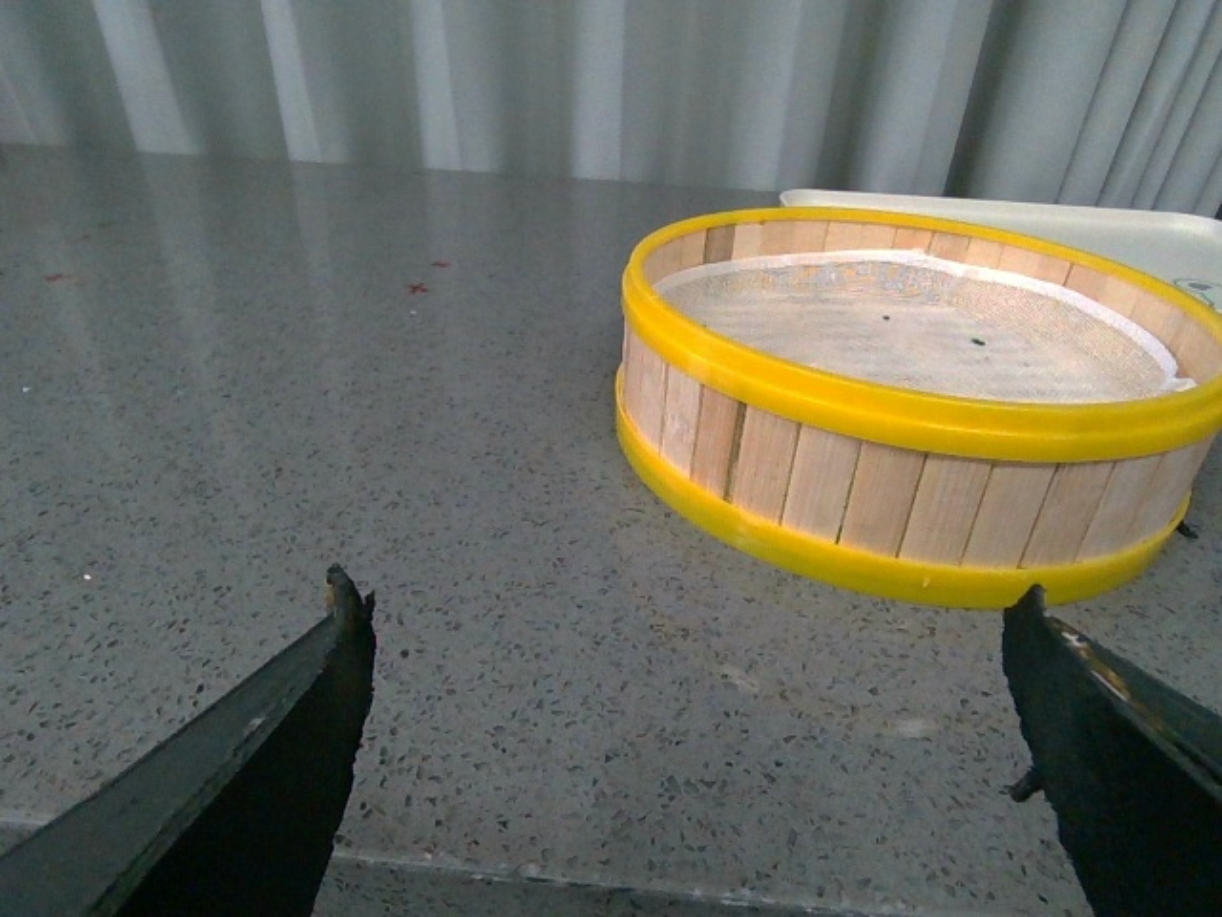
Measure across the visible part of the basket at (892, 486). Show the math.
Actual size ≈ 18.0 cm
Opposite edges: (623, 359), (1203, 456)
Size in pixels = √((1203 - 623)² + (456 - 359)²) = 588 px
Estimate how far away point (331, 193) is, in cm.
66.6
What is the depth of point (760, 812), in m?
0.166
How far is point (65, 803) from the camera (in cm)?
16.1
